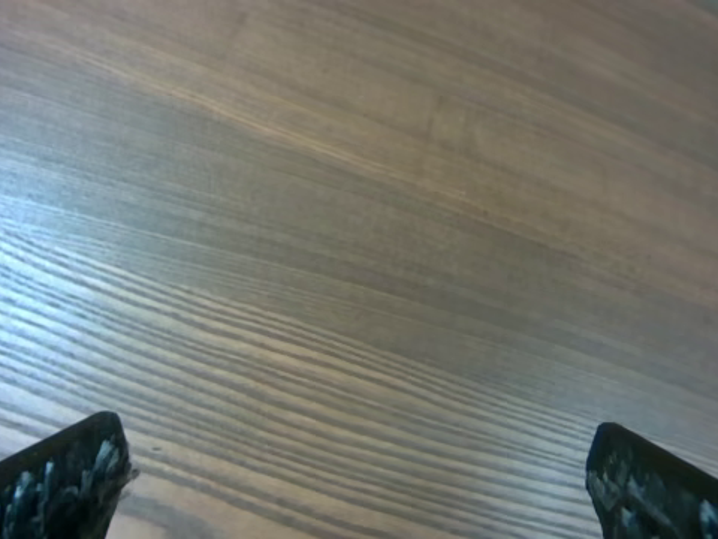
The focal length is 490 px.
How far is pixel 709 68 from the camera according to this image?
52.5 centimetres

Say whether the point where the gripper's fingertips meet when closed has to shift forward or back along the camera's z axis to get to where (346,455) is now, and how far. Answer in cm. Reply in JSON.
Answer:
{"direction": "forward", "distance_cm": 19.4}

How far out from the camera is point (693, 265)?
0.42 m

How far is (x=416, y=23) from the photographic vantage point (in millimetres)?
419

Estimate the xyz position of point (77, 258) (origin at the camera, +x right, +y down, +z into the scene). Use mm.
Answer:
(-163, -6, 281)

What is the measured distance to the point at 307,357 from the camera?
30.0 centimetres

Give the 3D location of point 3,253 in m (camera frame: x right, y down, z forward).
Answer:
(-0.198, -0.009, 0.271)

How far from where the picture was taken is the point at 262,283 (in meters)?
0.31

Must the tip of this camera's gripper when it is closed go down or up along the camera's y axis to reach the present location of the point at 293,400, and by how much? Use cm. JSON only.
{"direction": "down", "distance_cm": 4.4}

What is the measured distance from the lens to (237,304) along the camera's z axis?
0.30 metres

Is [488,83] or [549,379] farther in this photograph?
[488,83]

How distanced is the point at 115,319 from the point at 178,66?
0.18 metres

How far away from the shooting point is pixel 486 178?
0.39 metres

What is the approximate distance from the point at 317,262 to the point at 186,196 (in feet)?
0.31

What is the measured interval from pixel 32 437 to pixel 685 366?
0.45 metres

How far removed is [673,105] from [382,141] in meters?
0.33

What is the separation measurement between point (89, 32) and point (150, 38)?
0.04m

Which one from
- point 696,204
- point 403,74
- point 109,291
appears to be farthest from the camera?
point 696,204

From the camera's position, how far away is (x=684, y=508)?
0.222 ft

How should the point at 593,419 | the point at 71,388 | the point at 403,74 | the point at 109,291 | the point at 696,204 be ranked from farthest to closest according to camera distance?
the point at 696,204
the point at 403,74
the point at 593,419
the point at 109,291
the point at 71,388

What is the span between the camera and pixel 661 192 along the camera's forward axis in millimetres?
439

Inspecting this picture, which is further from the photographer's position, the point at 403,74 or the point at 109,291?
the point at 403,74

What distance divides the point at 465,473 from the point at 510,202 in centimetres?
20.6

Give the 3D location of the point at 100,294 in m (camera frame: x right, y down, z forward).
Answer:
(-0.147, 0.014, 0.278)

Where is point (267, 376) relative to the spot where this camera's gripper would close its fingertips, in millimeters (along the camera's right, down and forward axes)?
(-55, 30, 195)

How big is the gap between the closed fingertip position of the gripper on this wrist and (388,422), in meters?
0.22

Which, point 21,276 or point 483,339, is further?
point 483,339
